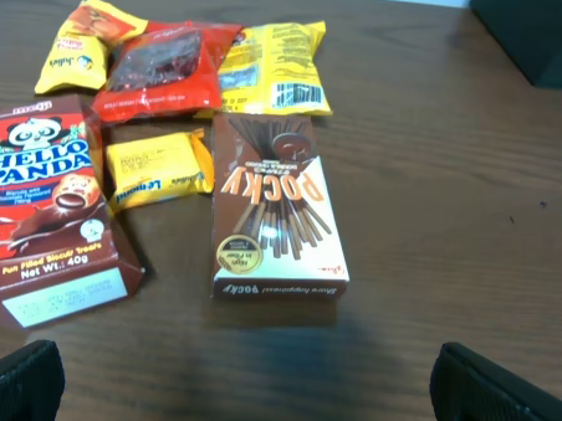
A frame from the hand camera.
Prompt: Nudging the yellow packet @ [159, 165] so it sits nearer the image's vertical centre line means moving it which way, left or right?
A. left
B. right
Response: B

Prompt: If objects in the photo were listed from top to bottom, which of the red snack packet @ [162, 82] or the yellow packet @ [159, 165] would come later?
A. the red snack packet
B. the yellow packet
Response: B

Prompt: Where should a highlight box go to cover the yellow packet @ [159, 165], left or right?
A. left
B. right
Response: A

